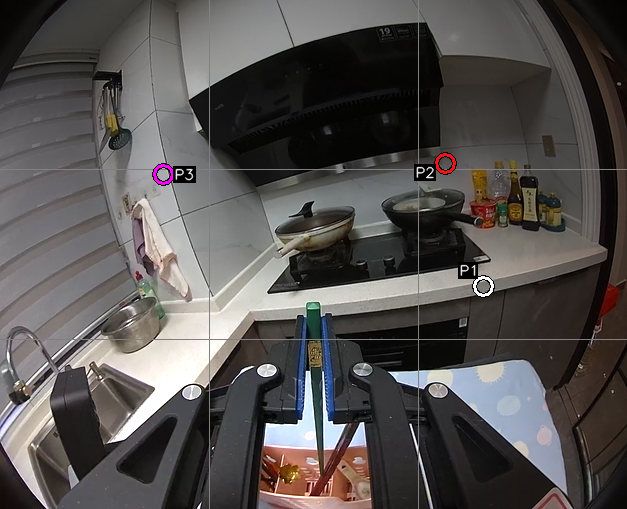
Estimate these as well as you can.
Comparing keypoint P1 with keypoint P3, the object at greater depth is keypoint P3.
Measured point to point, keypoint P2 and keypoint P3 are 115.9 cm apart.
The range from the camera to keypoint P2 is 94.4 cm.
